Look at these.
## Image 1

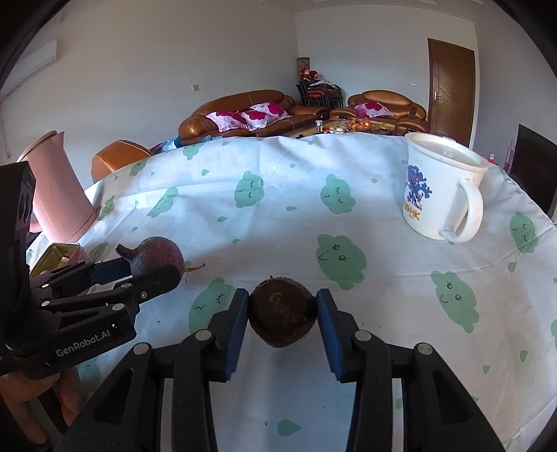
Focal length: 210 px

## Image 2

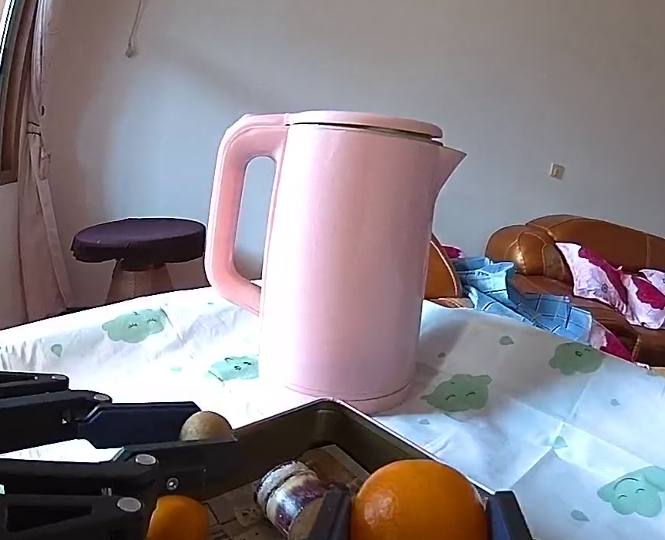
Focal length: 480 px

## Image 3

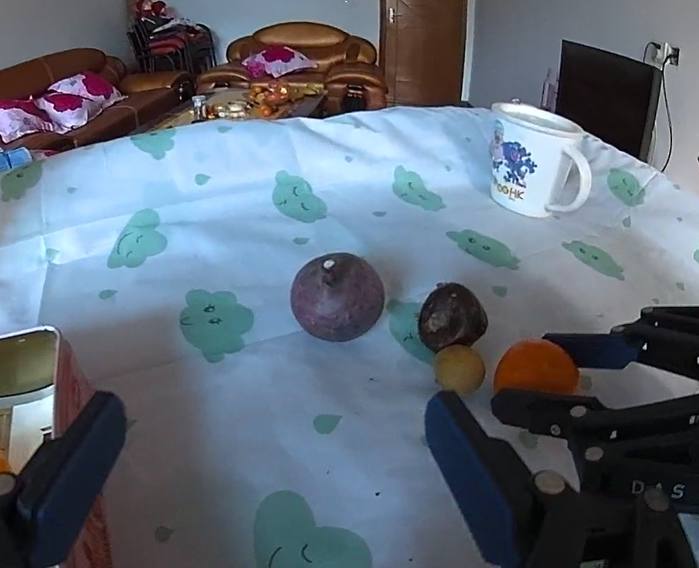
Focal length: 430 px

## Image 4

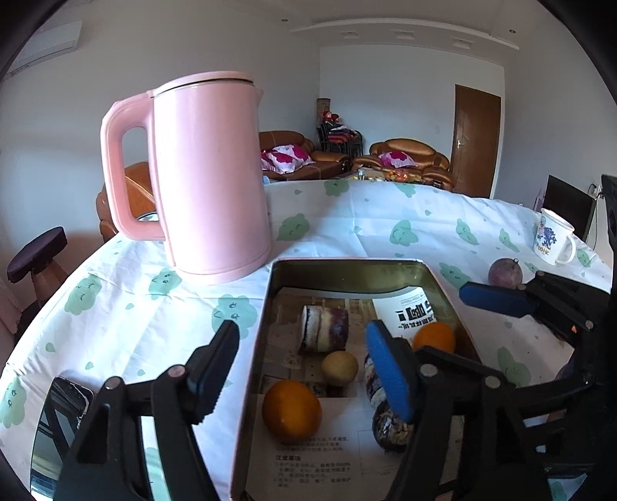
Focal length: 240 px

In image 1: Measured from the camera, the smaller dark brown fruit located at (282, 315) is 10.9 centimetres away.
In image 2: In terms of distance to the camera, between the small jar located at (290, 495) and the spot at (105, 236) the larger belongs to the spot at (105, 236).
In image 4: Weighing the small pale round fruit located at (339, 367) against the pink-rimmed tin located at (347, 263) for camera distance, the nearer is the small pale round fruit.
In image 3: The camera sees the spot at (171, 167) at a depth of 34.6 centimetres.
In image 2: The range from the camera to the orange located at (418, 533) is 9.3 centimetres.
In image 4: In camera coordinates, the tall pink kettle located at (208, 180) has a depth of 20.9 centimetres.
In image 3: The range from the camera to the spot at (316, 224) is 35.3 centimetres.
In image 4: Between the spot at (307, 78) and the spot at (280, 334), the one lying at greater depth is the spot at (307, 78).
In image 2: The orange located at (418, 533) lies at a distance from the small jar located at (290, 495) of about 14.0 centimetres.
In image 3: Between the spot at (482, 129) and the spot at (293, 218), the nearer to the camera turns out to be the spot at (293, 218).
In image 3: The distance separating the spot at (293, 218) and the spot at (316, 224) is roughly 2.1 centimetres.
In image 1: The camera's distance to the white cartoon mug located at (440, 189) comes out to 15.5 centimetres.
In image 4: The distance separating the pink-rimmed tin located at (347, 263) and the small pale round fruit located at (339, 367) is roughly 10.5 centimetres.
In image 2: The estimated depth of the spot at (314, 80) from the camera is 235.1 centimetres.
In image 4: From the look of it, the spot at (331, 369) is 14.4 centimetres from the camera.
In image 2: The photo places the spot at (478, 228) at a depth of 270.5 centimetres.
